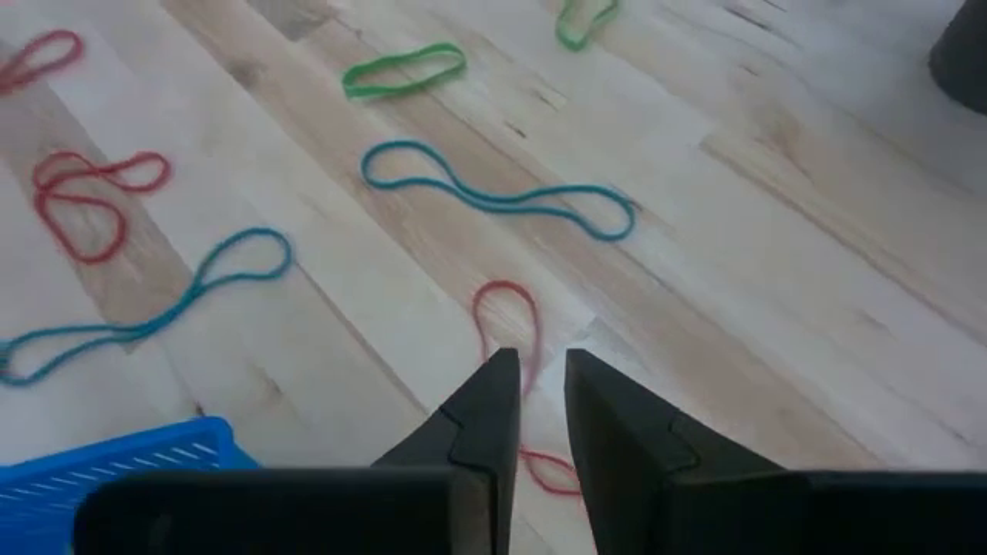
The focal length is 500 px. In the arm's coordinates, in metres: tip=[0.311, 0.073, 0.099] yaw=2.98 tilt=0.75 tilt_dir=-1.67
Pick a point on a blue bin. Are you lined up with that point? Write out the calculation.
Blue bin: at (47, 486)
Going straight down, the gripper lands at: (535, 426)
Gap right in the picture: about -0.176 m
Gap up in the picture: about -0.026 m
Picture right, in the arm's axes = (cos(yaw), sin(yaw)) = (cos(2.98), sin(2.98)) = (-0.987, 0.161)
Picture up, in the arm's axes = (-sin(yaw), cos(yaw)) = (-0.161, -0.987)
Move = gap right * picture right + gap up * picture up = -0.176 * (-0.987, 0.161) + (-0.026) * (-0.161, -0.987) = (0.178, -0.003) m
Goal = tip + move = (0.311, 0.073) + (0.178, -0.003) = (0.489, 0.070) m
Length of the move = sqrt(0.178^2 + (-0.003)^2) = 0.178 m
Lined up (within 0.02 m)? 0.178 >= 0.02, so no
